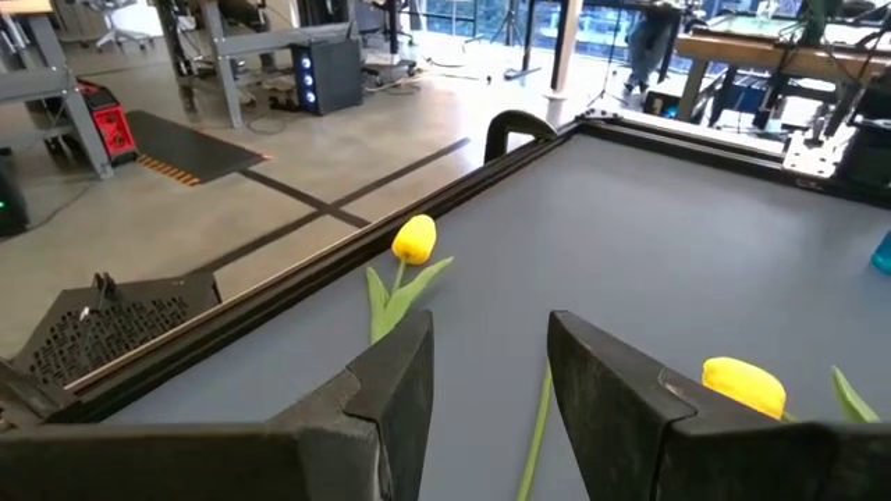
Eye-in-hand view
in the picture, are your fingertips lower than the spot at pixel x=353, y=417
No.
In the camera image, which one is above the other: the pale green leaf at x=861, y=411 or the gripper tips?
In the camera image, the gripper tips are above the pale green leaf at x=861, y=411.
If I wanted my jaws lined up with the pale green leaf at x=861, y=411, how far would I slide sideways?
I'd say 217mm right.
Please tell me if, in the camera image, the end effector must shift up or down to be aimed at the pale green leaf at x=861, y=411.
Direction: down.
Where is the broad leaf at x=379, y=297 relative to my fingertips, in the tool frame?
It's 66mm left, 97mm down and 225mm forward in the gripper's frame.
